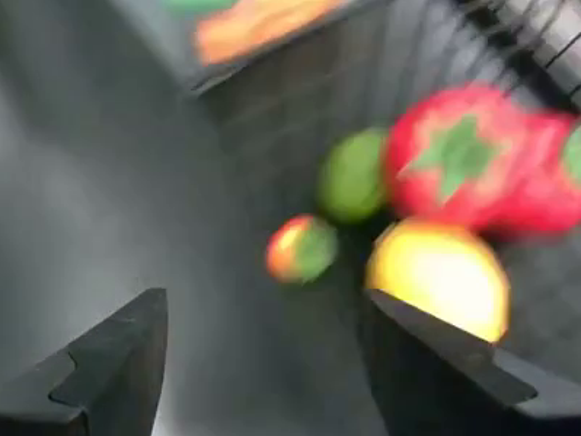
For a robot that picked up the yellow fruit at x=436, y=277, which way would it carry it to reach the small red-green fruit at x=300, y=248, left or right in the frame?
left
To reach the red tomato at x=455, y=150, does the green fruit at x=354, y=177 need to go left or right, judging by the image?
right
Does forward motion of 0.073 m put the gripper's fingertips on the far side of the point level with the small red-green fruit at x=300, y=248? (Y/N)
N.
Would moving the gripper ahead by 0.059 m carry its fingertips past the red tomato at x=455, y=150? (Y/N)
N.
